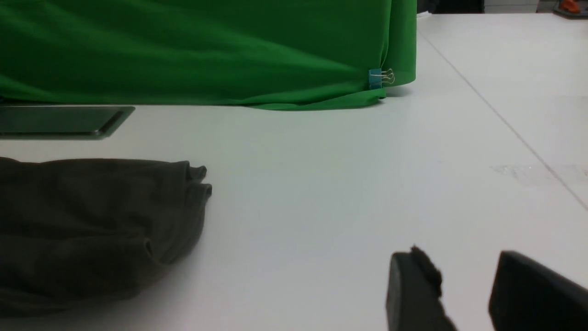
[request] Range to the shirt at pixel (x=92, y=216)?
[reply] The shirt at pixel (x=92, y=216) is at a depth of 0.387 m.
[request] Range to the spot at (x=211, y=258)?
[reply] The spot at (x=211, y=258) is at a depth of 0.371 m.
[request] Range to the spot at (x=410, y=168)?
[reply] The spot at (x=410, y=168) is at a depth of 0.500 m.
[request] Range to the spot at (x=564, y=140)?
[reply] The spot at (x=564, y=140) is at a depth of 0.554 m.
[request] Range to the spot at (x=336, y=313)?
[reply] The spot at (x=336, y=313) is at a depth of 0.320 m.
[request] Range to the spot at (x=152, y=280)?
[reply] The spot at (x=152, y=280) is at a depth of 0.309 m.
